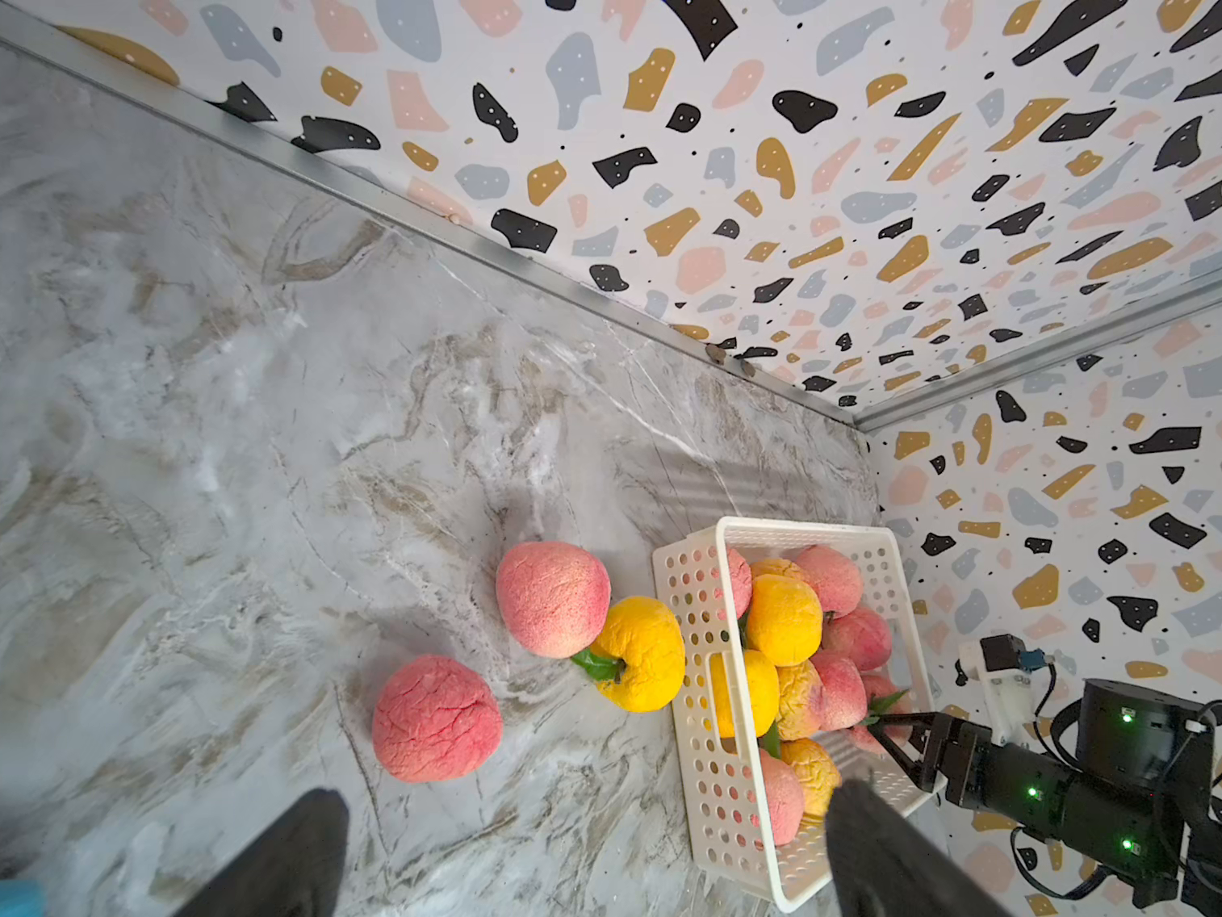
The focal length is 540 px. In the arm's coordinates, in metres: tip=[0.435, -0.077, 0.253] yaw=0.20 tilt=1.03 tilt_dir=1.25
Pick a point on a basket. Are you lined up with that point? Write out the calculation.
Basket: at (690, 573)
Spot straight below the gripper: (276, 758)
Gap right in the picture ≈ 0.263 m
Gap up in the picture ≈ 0.118 m
Picture right, in the arm's axes = (cos(yaw), sin(yaw)) = (cos(0.20), sin(0.20)) = (0.980, 0.199)
Picture up, in the arm's axes = (-sin(yaw), cos(yaw)) = (-0.199, 0.980)
Move = gap right × picture right + gap up × picture up = 0.263 × (0.980, 0.199) + 0.118 × (-0.199, 0.980) = (0.234, 0.168) m
Target = tip + move = (0.435, -0.077) + (0.234, 0.168) = (0.669, 0.091) m
Distance to move = √(0.234² + 0.168²) = 0.288 m
Lined up (within 0.02 m)? 0.288 ≥ 0.02, so no
